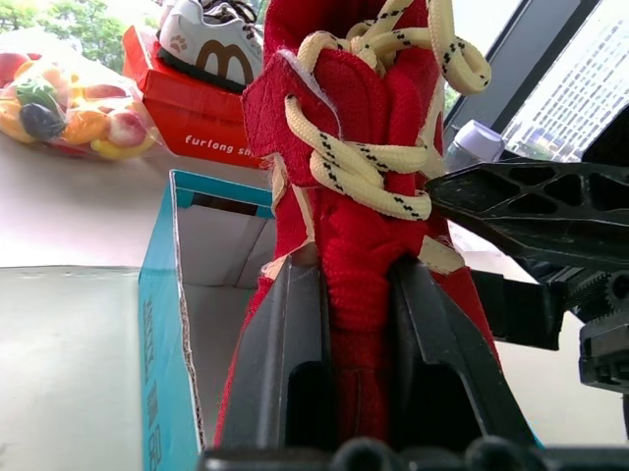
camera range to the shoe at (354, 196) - 8.3 centimetres.
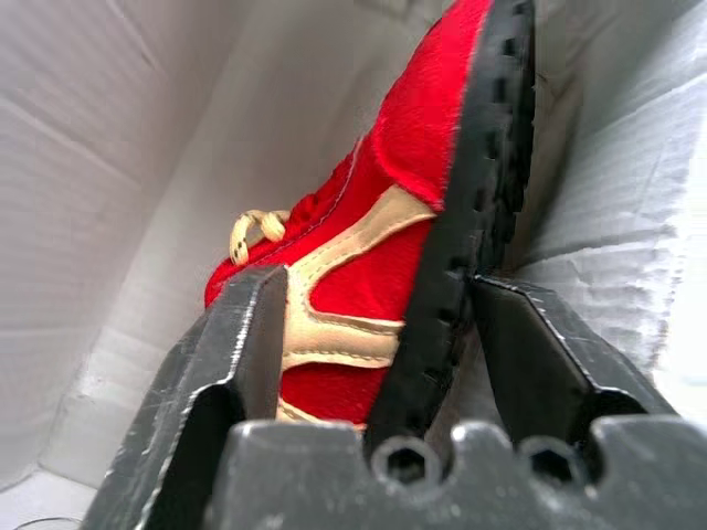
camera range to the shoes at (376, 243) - 10.5 centimetres.
